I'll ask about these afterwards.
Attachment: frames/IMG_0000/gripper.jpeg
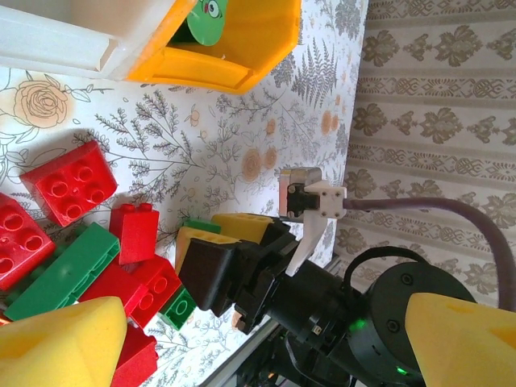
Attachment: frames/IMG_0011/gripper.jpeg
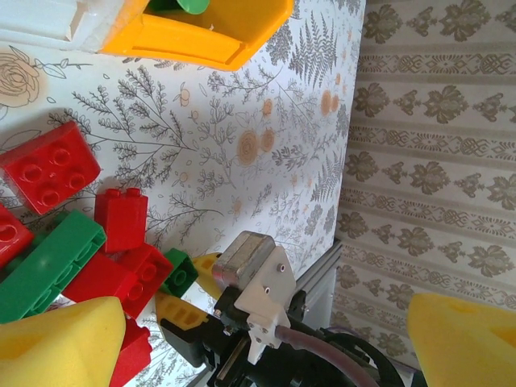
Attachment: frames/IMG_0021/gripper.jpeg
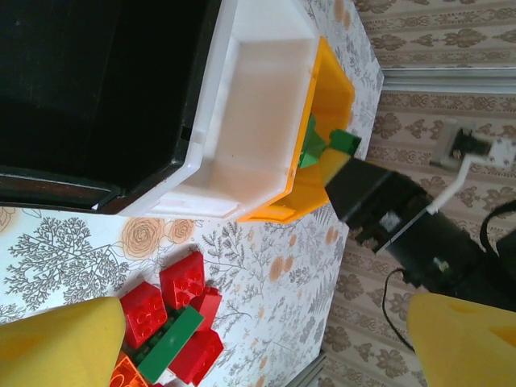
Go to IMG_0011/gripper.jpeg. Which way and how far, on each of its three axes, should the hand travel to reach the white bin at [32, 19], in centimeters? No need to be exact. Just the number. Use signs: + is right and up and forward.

-10, 8, 8

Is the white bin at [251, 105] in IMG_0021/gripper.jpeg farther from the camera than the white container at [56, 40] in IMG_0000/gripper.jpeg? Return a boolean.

true

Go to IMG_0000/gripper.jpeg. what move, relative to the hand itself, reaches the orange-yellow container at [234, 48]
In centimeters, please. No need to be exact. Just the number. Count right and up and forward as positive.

-2, 7, 22

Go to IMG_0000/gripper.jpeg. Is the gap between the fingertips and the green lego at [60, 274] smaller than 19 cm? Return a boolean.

true

